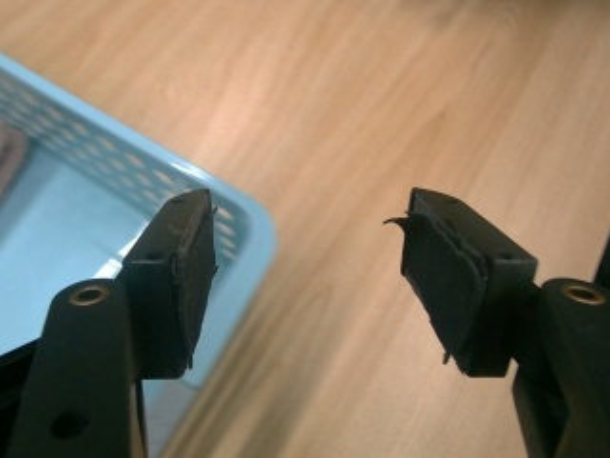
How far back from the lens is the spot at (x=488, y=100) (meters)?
0.294
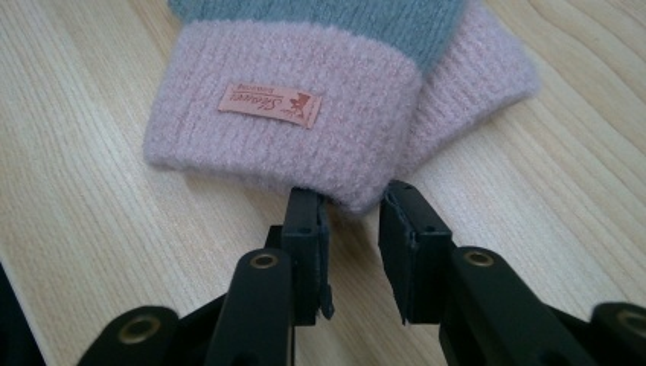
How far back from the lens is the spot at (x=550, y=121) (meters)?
0.130
